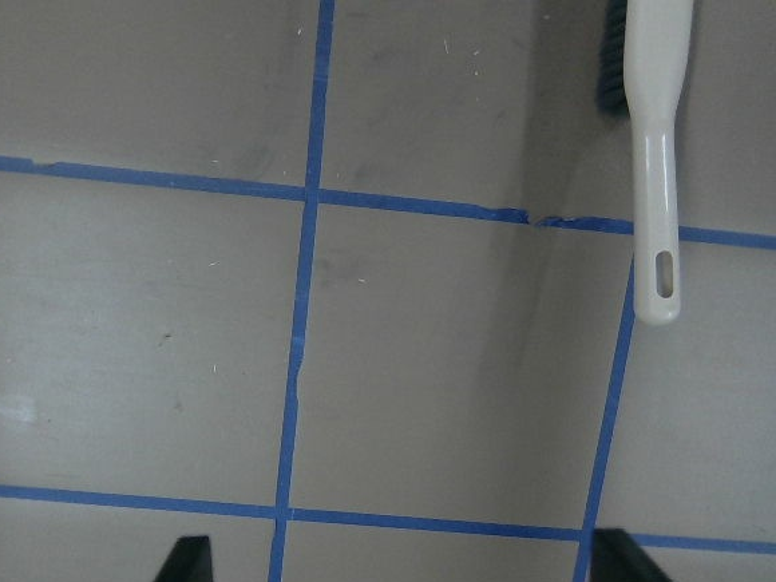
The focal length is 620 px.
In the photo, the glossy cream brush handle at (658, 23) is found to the right of the gripper.
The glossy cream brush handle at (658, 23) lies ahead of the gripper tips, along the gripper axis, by 228 millimeters.
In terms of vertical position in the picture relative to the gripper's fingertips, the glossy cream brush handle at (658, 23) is further up.
